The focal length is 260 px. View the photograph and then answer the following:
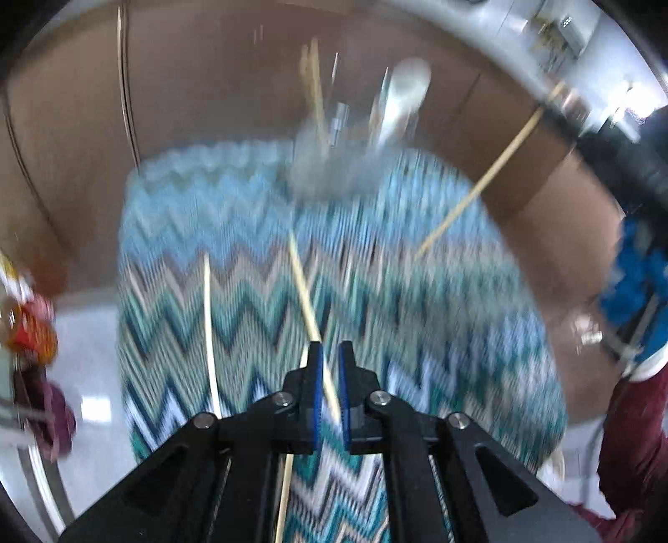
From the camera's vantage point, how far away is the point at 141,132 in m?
0.25

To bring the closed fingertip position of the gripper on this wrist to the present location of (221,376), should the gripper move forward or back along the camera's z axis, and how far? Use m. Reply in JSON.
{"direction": "forward", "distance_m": 0.066}

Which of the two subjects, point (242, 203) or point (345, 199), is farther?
point (345, 199)

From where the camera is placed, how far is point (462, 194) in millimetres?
428

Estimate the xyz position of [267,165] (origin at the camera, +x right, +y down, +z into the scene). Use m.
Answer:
(-0.092, -0.170, 0.341)

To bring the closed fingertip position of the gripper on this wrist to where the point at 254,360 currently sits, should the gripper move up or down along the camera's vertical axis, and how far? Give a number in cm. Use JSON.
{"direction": "down", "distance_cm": 3.5}

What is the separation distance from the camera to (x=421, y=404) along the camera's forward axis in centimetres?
22.9

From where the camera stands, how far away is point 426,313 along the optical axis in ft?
0.94

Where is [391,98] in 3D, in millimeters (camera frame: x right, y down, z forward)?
(69, -207, 231)

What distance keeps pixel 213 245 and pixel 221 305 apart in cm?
7.2

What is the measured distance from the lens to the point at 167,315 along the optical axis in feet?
0.67

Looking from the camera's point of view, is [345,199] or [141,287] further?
[345,199]

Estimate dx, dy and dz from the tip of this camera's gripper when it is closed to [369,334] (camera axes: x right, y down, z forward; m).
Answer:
(0.039, 0.019, 0.124)

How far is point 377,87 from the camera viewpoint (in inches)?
12.22

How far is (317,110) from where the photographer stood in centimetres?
21.1

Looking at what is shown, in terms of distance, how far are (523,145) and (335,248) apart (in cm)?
63.8

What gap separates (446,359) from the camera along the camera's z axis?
0.26 meters

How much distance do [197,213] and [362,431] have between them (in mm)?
290

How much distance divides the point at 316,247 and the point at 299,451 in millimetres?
242

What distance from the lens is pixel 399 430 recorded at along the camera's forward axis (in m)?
0.07

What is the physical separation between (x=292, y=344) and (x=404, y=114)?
278mm

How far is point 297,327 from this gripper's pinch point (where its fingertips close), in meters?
0.11

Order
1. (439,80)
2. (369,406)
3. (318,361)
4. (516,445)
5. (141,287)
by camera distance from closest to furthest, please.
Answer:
(369,406)
(318,361)
(141,287)
(516,445)
(439,80)

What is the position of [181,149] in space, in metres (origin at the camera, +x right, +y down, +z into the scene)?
(-0.231, -0.204, 0.311)

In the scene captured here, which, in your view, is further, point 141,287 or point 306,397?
point 141,287

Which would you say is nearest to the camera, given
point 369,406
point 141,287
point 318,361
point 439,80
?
point 369,406

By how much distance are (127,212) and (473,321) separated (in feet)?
1.53
